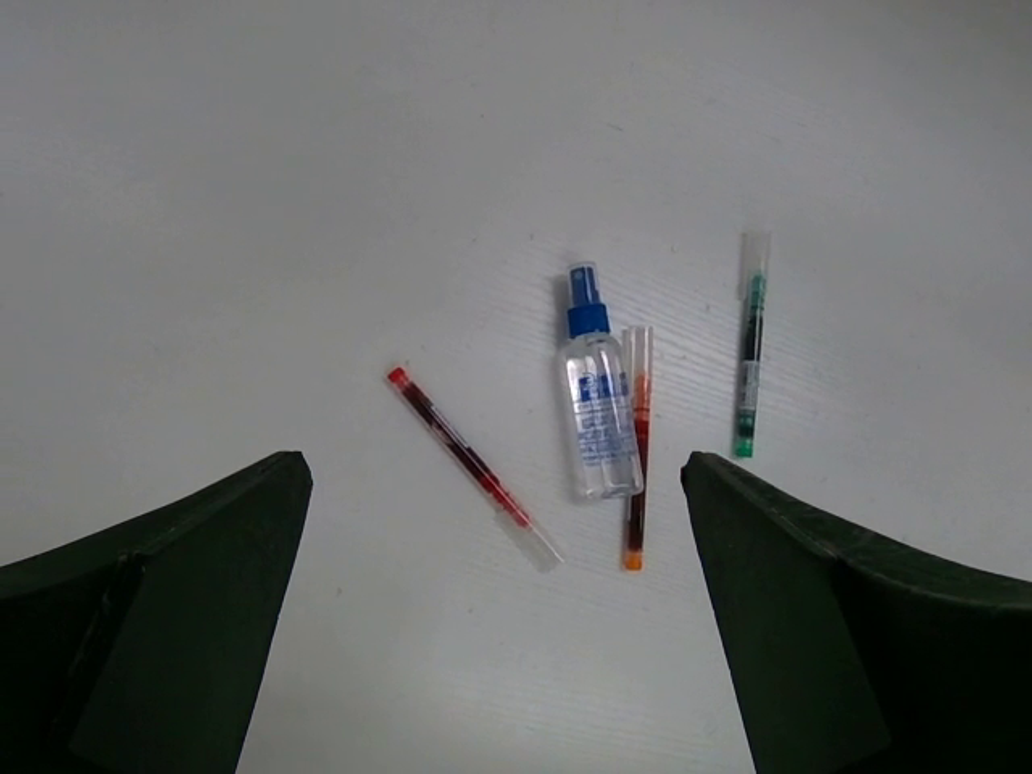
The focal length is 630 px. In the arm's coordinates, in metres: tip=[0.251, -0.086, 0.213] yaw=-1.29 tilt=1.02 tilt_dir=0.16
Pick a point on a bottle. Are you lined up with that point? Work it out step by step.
Bottle: at (607, 466)
Going straight down, the gripper lands at: (441, 467)
Offset right in the image ≈ 0.086 m
Offset up in the image ≈ 0.000 m
Image right, in the arm's axes = (cos(yaw), sin(yaw)) = (cos(-1.29), sin(-1.29)) = (0.277, -0.961)
Image up, in the arm's axes = (-sin(yaw), cos(yaw)) = (0.961, 0.277)
Move = offset right × image right + offset up × image up = 0.086 × (0.277, -0.961) + 0.000 × (0.961, 0.277) = (0.024, -0.083) m
Goal = tip + move = (0.251, -0.086) + (0.024, -0.083) = (0.275, -0.169) m
Distance to move = √(0.024² + (-0.083)²) = 0.086 m
Lined up (within 0.02 m)? 0.086 ≥ 0.02, so no
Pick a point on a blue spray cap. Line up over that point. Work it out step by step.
Blue spray cap: at (586, 318)
Going straight down, the gripper lands at: (441, 467)
Offset right in the image ≈ 0.076 m
Offset up in the image ≈ 0.081 m
Image right, in the arm's axes = (cos(yaw), sin(yaw)) = (cos(-1.29), sin(-1.29)) = (0.277, -0.961)
Image up, in the arm's axes = (-sin(yaw), cos(yaw)) = (0.961, 0.277)
Move = offset right × image right + offset up × image up = 0.076 × (0.277, -0.961) + 0.081 × (0.961, 0.277) = (0.099, -0.051) m
Goal = tip + move = (0.251, -0.086) + (0.099, -0.051) = (0.350, -0.137) m
Distance to move = √(0.099² + (-0.051)²) = 0.111 m
Lined up to begin with (within 0.02 m)? 0.111 ≥ 0.02, so no
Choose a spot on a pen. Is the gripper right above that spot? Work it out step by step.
Pen: at (532, 539)
Going straight down, the gripper lands at: (441, 467)
Offset right in the image ≈ 0.052 m
Offset up in the image ≈ -0.040 m
Image right, in the arm's axes = (cos(yaw), sin(yaw)) = (cos(-1.29), sin(-1.29)) = (0.277, -0.961)
Image up, in the arm's axes = (-sin(yaw), cos(yaw)) = (0.961, 0.277)
Move = offset right × image right + offset up × image up = 0.052 × (0.277, -0.961) + (-0.040) × (0.961, 0.277) = (-0.024, -0.061) m
Goal = tip + move = (0.251, -0.086) + (-0.024, -0.061) = (0.227, -0.147) m
Distance to move = √((-0.024)² + (-0.061)²) = 0.066 m
Lined up (within 0.02 m)? 0.066 ≥ 0.02, so no
